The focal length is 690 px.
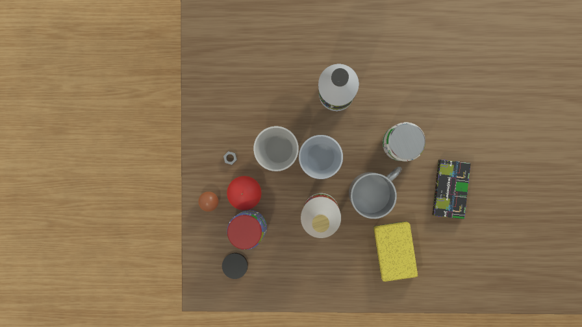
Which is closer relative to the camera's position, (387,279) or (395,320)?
(387,279)

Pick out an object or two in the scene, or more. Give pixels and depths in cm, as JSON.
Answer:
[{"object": "bottle", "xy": [321, 215], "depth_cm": 118.3}, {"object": "ball", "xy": [208, 201], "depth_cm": 145.2}, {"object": "cup", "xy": [321, 156], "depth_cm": 147.9}]

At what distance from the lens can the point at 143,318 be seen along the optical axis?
2.146m

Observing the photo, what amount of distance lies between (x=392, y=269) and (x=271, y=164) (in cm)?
33.4

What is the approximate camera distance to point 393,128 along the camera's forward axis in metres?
1.377

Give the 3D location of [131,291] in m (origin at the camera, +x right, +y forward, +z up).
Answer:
(-0.497, 2.147, -0.400)

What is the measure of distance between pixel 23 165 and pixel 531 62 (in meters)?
1.535

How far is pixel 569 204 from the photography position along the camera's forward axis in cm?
146.0

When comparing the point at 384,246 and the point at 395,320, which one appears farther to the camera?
the point at 395,320

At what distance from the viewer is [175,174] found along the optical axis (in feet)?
7.016

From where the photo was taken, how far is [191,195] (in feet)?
4.910

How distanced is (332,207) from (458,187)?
32.3cm

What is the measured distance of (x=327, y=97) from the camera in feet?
4.217

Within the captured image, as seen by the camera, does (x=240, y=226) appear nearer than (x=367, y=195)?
Yes

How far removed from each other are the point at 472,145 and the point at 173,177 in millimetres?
1012

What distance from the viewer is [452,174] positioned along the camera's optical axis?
1444 millimetres

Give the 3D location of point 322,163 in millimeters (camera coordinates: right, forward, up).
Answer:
(68, 1479, 1)

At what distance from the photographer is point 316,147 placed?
1479mm
